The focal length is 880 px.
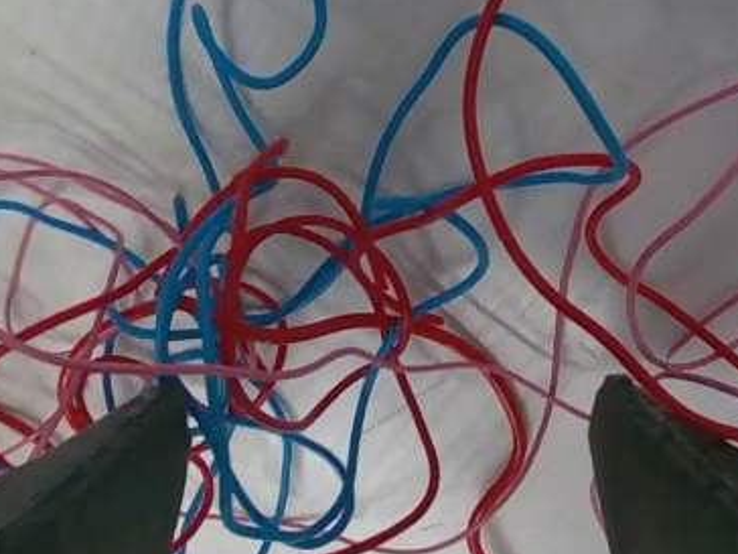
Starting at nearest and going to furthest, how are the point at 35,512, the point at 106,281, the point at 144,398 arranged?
the point at 35,512
the point at 144,398
the point at 106,281

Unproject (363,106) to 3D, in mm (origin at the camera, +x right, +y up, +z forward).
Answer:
(-1, 29, 148)

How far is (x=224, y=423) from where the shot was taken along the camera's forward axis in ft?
0.618

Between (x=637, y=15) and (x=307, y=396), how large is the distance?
99 millimetres

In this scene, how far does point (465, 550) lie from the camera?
0.189 metres

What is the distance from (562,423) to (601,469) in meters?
0.023

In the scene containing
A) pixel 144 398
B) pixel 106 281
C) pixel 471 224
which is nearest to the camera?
pixel 144 398

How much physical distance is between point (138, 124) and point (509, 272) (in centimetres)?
7.3

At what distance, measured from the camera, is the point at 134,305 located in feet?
0.596

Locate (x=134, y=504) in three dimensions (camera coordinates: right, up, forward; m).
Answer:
(-0.032, -0.031, 0.117)

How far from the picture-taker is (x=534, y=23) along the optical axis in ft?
0.437

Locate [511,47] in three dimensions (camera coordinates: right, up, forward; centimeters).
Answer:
(2.2, 3.6, 13.6)

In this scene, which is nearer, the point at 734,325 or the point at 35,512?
the point at 35,512

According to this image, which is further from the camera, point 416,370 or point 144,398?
point 416,370

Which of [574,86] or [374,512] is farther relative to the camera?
[374,512]

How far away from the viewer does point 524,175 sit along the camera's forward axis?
145mm

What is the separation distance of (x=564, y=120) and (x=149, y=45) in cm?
7.3

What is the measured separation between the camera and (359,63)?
144mm

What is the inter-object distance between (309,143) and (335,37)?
1.9 cm

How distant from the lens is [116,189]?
0.557 ft

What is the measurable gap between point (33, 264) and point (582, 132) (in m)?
0.117

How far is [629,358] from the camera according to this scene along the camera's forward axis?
0.155 metres

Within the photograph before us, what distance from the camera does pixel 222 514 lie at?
0.673ft
